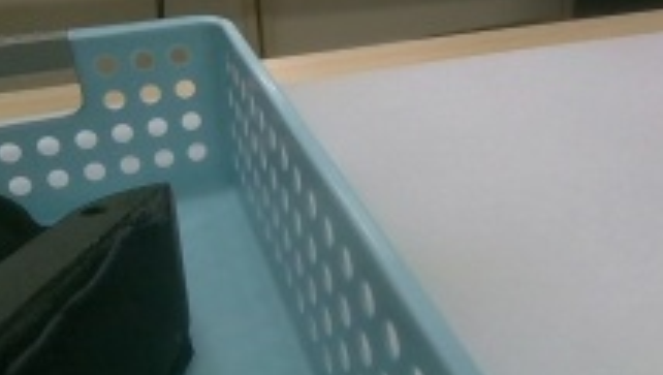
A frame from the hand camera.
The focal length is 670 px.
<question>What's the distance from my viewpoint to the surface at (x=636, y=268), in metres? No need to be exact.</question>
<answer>0.27</answer>
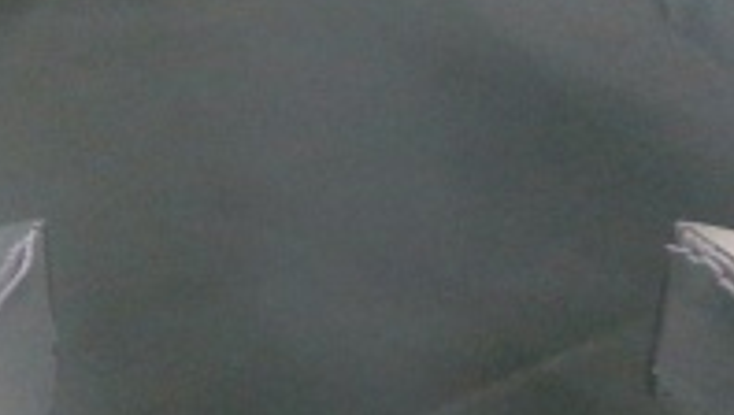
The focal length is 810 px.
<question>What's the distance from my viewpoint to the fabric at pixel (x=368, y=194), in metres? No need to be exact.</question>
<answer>0.17</answer>
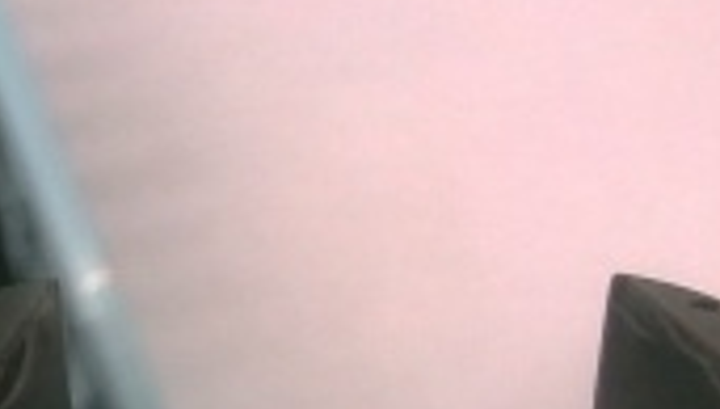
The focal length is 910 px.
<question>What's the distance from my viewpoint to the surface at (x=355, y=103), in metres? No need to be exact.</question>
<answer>0.23</answer>
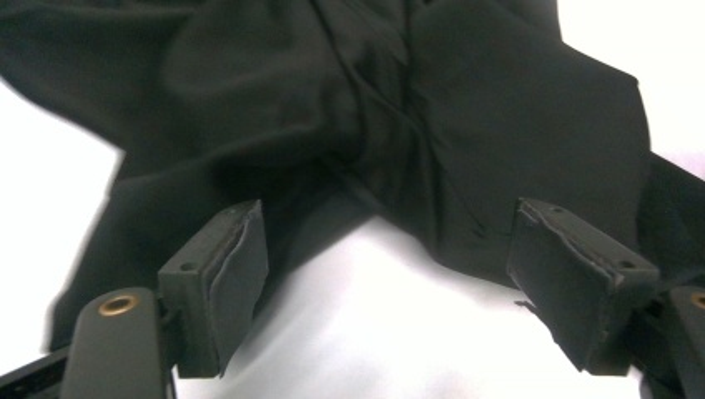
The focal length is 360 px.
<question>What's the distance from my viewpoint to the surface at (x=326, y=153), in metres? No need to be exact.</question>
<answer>0.12</answer>
